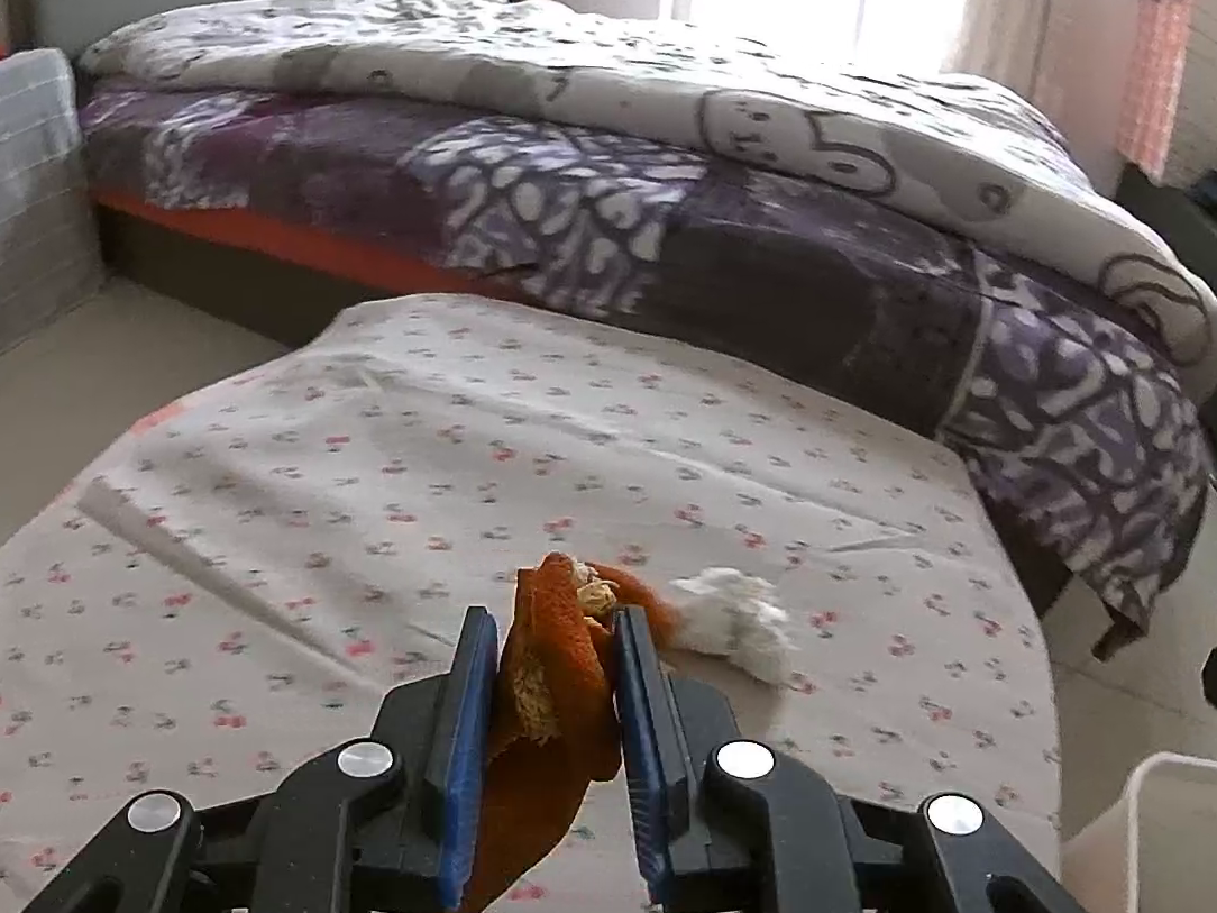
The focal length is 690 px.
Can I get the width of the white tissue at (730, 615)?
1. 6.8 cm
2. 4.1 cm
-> 2.
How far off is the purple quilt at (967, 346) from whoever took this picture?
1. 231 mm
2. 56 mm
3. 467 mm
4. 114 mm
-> 3.
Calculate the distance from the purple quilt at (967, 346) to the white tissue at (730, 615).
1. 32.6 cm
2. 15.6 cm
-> 1.
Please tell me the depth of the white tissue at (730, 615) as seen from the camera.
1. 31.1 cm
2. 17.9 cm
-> 1.
